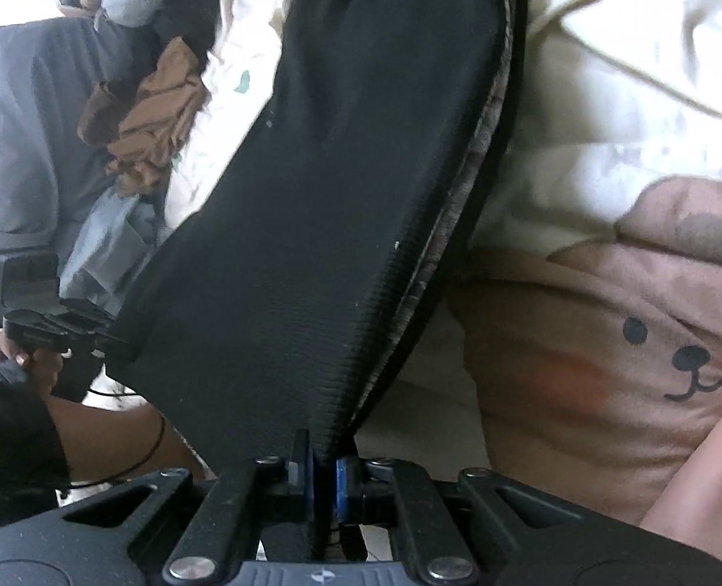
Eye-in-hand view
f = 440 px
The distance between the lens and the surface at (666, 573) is 4.4 centimetres.
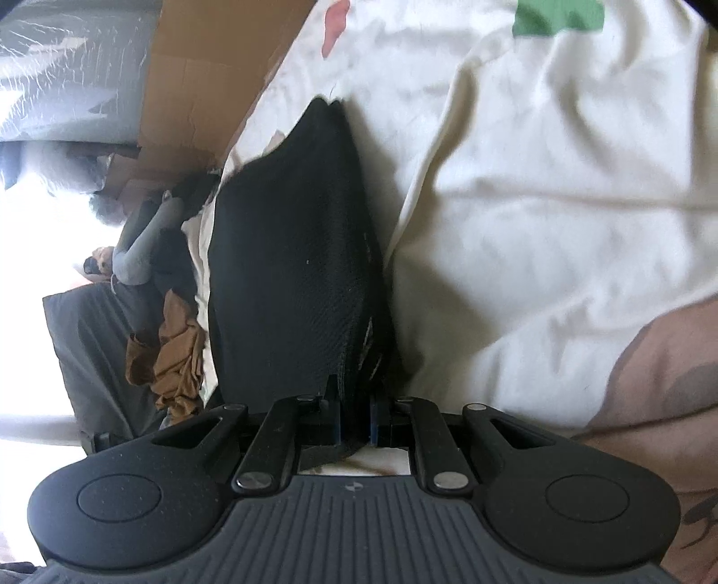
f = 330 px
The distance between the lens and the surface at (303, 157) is 19.6 centimetres.
